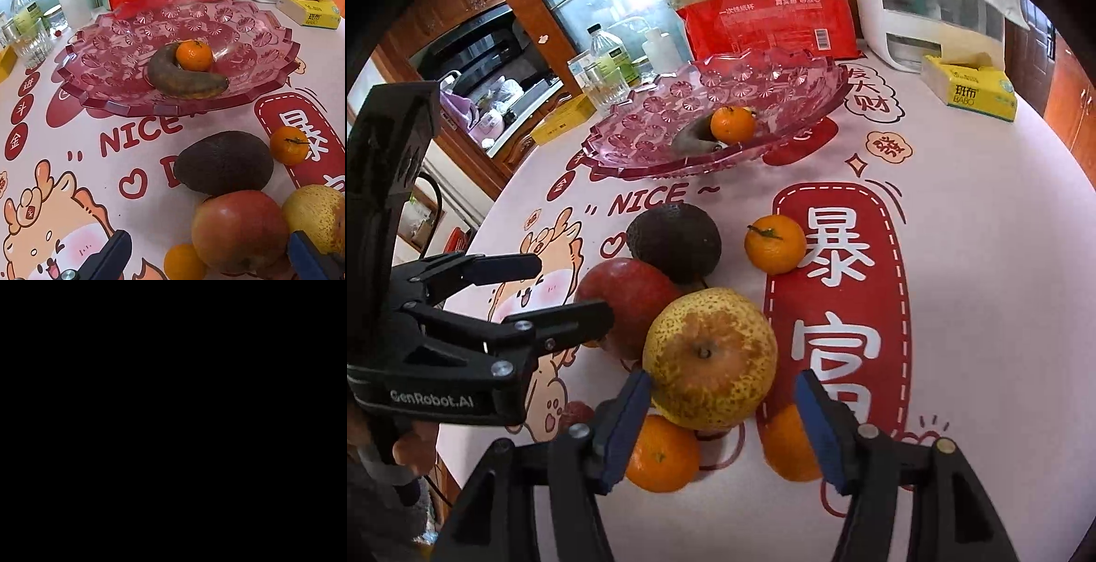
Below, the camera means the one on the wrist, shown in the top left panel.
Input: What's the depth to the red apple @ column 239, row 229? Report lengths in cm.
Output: roughly 10.7 cm
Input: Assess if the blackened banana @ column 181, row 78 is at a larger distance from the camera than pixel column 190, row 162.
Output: yes
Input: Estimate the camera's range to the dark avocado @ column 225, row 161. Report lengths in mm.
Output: roughly 146 mm
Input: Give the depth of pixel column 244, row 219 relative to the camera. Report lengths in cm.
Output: roughly 10.9 cm
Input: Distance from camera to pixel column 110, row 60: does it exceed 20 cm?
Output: yes
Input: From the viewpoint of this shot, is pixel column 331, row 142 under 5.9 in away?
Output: no
